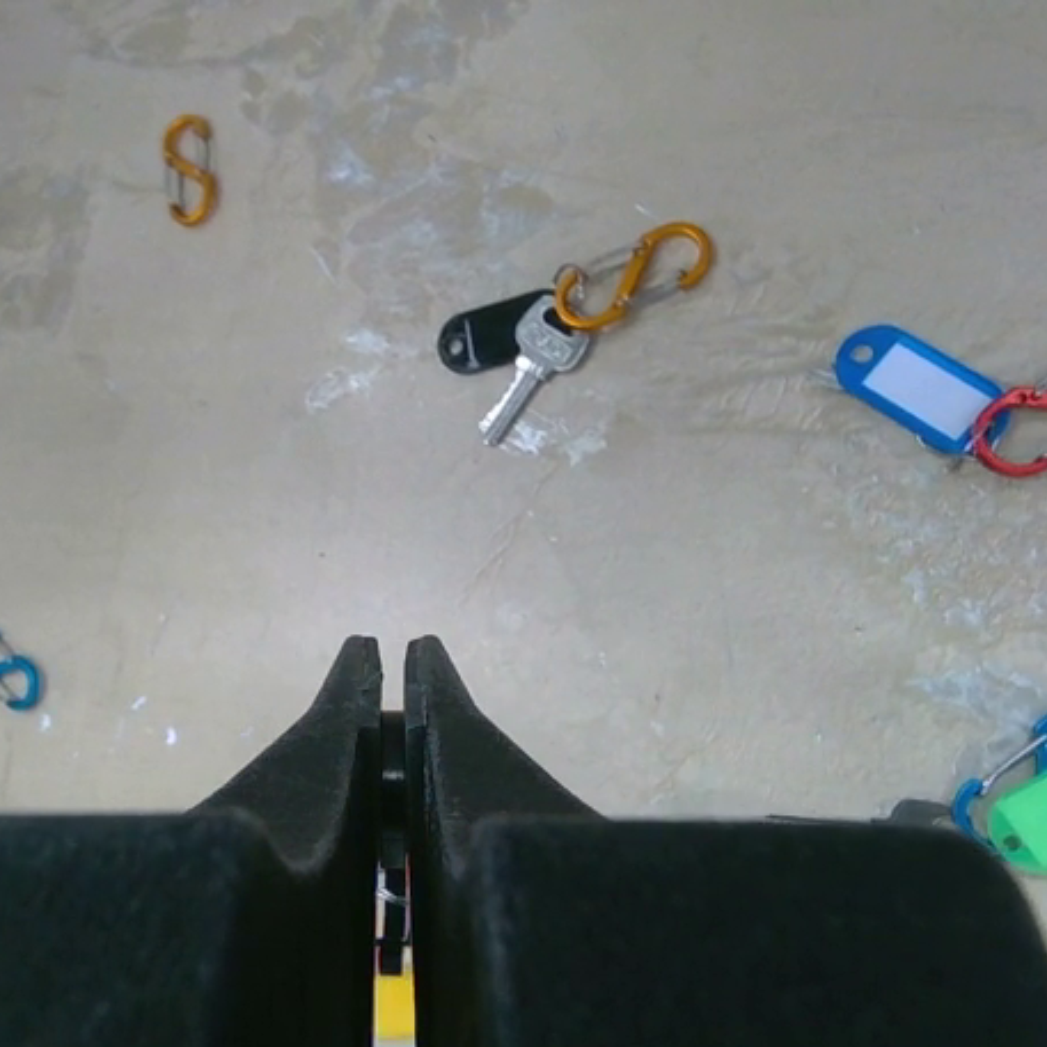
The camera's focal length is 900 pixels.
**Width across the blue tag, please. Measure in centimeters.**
~2.2 centimeters.

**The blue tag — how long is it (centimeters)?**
~4.1 centimeters.

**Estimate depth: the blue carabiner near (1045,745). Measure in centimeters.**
~23.0 centimeters.

